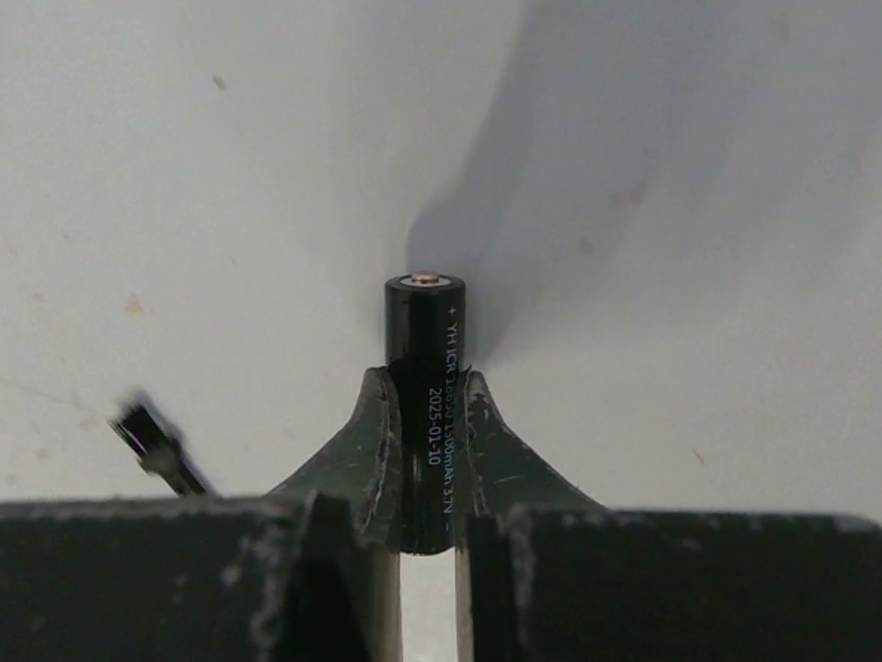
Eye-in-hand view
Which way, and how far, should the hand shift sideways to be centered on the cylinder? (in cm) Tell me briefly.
Something like 0.2 centimetres to the left.

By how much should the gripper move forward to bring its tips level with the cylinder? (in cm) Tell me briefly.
About 0.9 centimetres.

